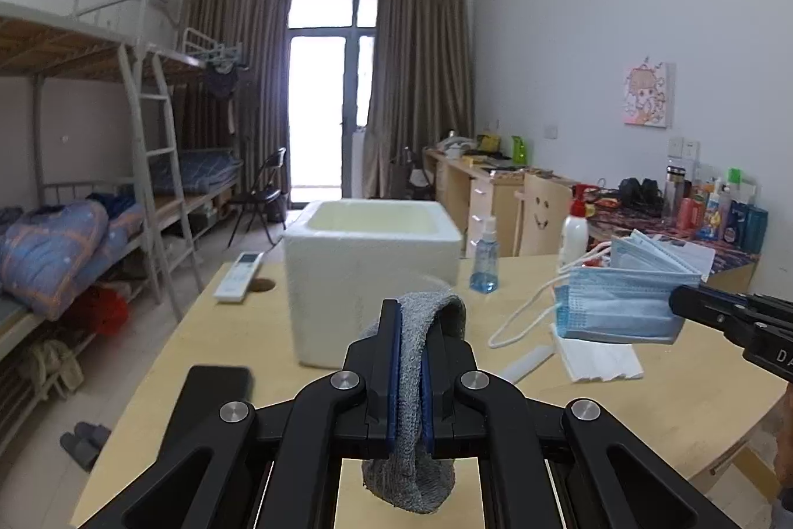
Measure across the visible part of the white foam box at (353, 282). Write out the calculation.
Actual size ≈ 17.1 cm
Edge pixels: (288, 288), (457, 273)
Size in the image = √((457 − 288)² + (288 − 273)²) = 170 px
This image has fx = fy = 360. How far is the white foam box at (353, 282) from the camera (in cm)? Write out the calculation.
Depth = focal length × actual size / size in the image = 360 × 17.1 / 170 = 36.2 cm
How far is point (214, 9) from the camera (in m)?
3.055
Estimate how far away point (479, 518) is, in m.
0.197
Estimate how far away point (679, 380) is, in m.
0.322
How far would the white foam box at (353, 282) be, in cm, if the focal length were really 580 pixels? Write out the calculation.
Depth = focal length × actual size / size in the image = 580 × 17.1 / 170 = 58.3 cm
